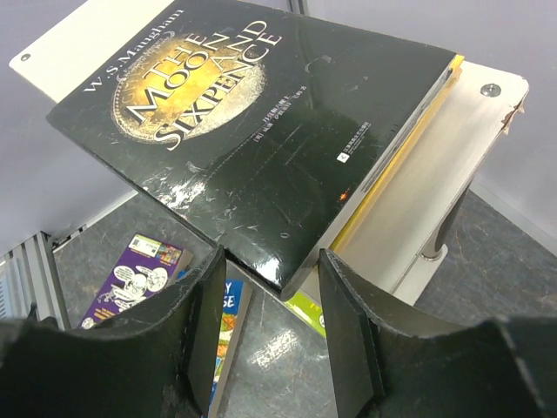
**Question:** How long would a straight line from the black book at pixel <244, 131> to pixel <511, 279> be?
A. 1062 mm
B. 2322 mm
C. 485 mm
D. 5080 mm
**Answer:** C

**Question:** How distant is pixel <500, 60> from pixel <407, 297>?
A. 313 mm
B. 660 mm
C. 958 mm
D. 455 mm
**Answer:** A

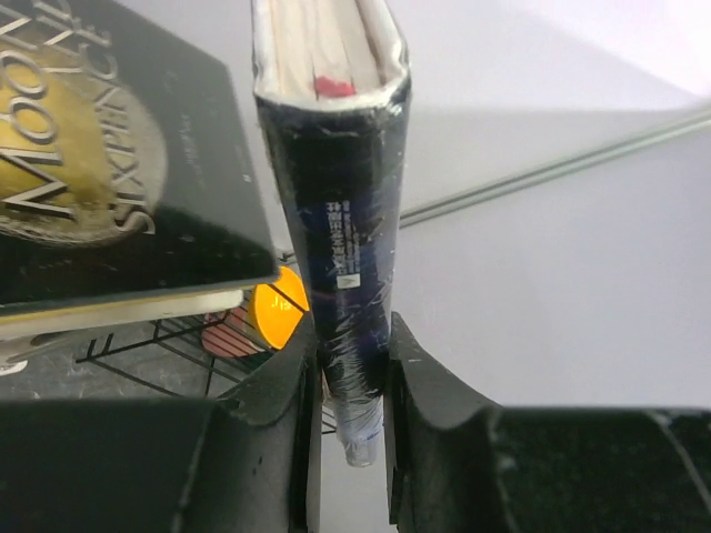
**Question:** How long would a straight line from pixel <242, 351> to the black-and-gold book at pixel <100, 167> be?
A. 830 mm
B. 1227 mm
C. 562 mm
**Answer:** C

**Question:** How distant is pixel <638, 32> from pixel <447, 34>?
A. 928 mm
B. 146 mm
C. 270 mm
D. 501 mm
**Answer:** C

